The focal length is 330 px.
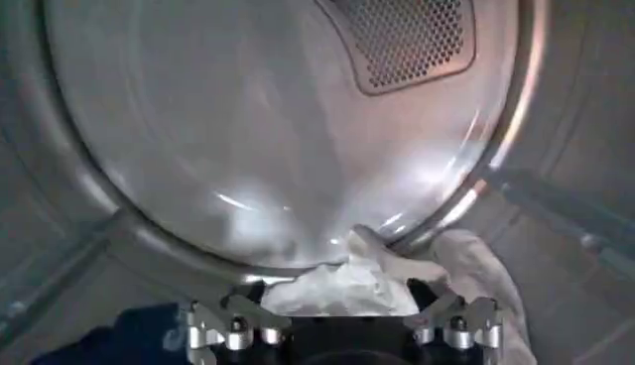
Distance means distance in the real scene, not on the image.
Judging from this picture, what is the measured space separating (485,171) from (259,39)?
0.328 m

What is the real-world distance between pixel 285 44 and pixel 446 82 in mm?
201

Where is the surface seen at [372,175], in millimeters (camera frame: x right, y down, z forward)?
(73, -16, 445)

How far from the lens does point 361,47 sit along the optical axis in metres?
0.386

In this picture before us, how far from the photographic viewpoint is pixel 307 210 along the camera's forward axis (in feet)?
1.514

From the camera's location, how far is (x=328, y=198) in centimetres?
45.7

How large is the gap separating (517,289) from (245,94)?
37.7 centimetres

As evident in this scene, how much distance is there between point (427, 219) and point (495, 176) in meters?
0.105

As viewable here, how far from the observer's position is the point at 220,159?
17.19 inches

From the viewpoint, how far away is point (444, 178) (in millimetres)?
444

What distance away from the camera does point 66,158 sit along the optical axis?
390 millimetres

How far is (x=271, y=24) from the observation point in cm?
37.0

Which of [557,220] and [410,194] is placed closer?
[557,220]

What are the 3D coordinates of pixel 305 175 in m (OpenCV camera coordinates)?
(-0.018, -0.016, 0.445)

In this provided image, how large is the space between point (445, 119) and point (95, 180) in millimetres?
451

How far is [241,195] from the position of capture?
454 mm

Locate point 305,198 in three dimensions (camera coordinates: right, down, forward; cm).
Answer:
(-1.9, 1.7, 45.6)

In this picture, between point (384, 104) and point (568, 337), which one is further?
point (384, 104)

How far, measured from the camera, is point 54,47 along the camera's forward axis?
0.353 metres

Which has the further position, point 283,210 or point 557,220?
point 283,210

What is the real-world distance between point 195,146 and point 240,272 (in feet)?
0.597
